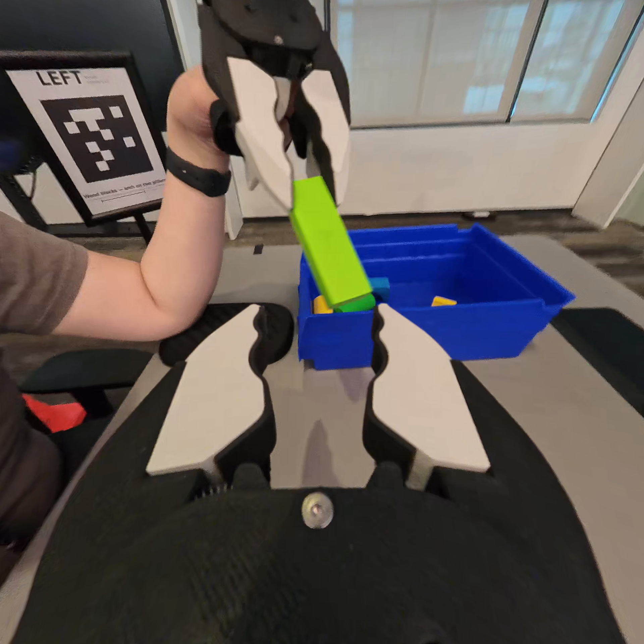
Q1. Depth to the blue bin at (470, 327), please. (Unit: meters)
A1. around 0.303 m

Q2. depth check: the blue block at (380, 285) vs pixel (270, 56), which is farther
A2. the blue block at (380, 285)

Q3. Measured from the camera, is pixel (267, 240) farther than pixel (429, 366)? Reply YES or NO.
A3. YES

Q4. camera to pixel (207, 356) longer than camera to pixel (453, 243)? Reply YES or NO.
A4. NO

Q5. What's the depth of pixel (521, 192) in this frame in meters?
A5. around 2.636 m

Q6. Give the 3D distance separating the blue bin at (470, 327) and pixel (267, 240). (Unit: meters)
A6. around 2.344 m

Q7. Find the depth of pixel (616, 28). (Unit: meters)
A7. around 1.992 m

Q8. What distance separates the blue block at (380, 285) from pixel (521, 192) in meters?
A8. around 3.120 m

